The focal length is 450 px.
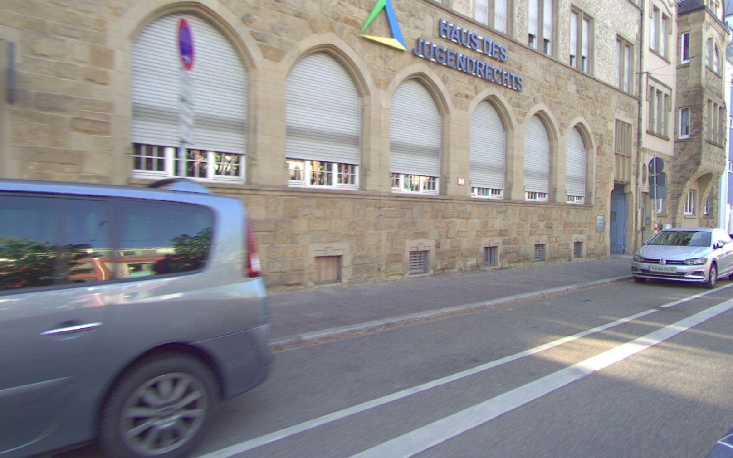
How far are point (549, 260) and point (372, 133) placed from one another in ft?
26.9

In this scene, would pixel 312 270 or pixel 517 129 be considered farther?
pixel 517 129

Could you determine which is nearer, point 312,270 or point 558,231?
point 312,270

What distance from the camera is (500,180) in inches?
522

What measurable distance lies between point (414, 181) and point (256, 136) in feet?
14.2

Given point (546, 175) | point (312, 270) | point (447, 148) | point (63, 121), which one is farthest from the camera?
point (546, 175)

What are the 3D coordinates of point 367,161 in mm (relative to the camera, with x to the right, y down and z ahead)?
(14, -1417, 9780)

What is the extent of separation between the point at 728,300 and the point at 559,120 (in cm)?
785

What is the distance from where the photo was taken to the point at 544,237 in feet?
47.0

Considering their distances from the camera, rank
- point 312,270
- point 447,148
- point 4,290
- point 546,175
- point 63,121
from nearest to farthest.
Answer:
1. point 4,290
2. point 63,121
3. point 312,270
4. point 447,148
5. point 546,175

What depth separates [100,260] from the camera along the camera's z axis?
2.56 metres

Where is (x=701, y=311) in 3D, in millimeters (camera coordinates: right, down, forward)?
(5707, 1345, 7641)

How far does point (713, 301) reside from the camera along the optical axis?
862 cm

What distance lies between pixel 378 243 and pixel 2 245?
312 inches

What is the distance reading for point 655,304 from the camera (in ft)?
27.3

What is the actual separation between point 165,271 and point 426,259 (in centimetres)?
876

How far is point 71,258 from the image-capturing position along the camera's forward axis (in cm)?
254

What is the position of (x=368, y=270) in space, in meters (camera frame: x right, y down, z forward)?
(0.05, 0.86, 9.81)

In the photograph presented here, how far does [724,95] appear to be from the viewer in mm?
23179

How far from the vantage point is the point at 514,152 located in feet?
43.5

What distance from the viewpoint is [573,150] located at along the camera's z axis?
631 inches

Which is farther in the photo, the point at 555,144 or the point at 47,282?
the point at 555,144

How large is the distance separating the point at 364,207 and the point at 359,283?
1560mm
